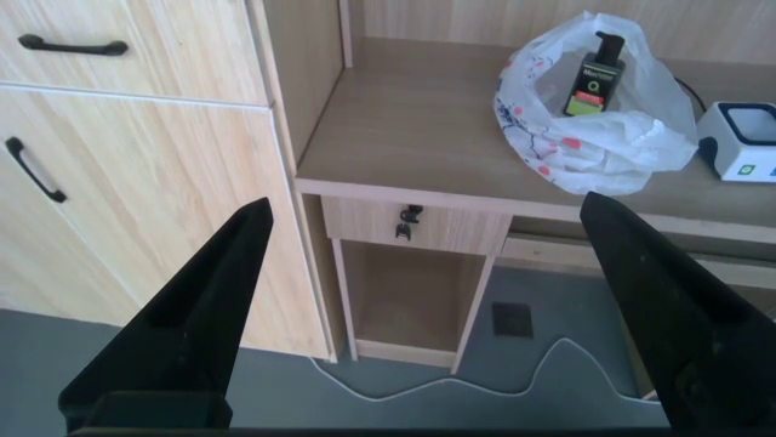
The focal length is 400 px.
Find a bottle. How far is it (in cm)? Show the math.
Position in the image: (602, 67)
Edge pixels: (580, 69), (616, 85)
Apparent size = sqrt((616 - 580)^2 + (85 - 69)^2) = 39 px
True size ≈ 5.7 cm
Distance from the camera = focal length * true size / apparent size = 400 * 5.7 / 39 = 58.5 cm
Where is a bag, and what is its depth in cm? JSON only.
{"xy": [597, 152], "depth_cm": 49.4}
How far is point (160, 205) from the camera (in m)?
0.611
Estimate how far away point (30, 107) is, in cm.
50.2
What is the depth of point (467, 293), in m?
0.840
